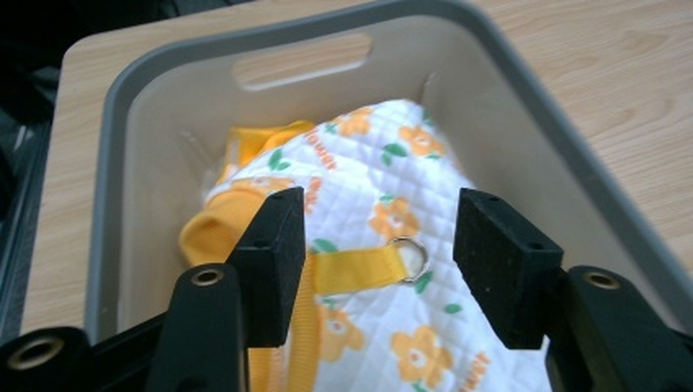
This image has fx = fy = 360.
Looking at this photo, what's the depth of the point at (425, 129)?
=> 8.5 inches.
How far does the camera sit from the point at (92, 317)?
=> 4.5 inches.
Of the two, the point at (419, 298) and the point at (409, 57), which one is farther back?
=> The point at (409, 57).
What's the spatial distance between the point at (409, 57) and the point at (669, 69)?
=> 8.9 inches.
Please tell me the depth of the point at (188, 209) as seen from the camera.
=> 8.4 inches.
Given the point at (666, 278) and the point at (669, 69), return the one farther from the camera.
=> The point at (669, 69).
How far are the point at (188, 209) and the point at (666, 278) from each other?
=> 8.9 inches.
